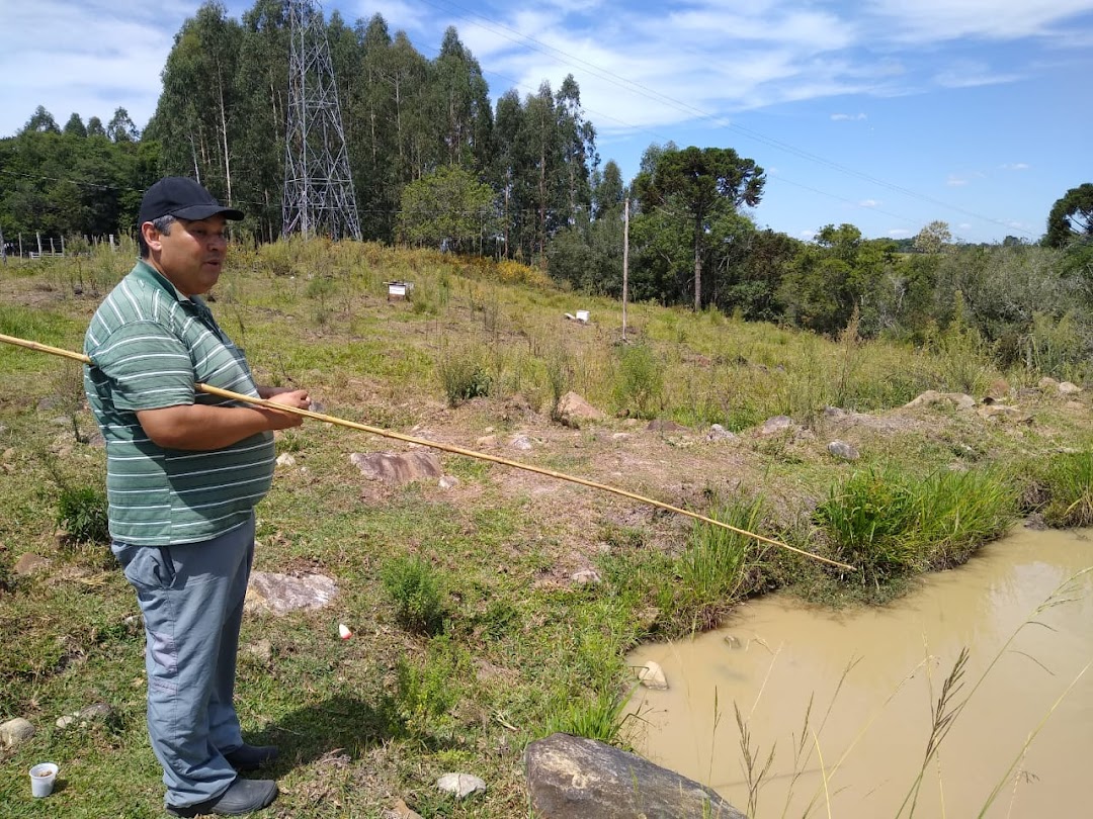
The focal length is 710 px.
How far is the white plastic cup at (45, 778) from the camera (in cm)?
207.2
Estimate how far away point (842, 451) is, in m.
6.074
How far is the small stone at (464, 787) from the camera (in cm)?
234.2
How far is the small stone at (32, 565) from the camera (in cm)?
321.5
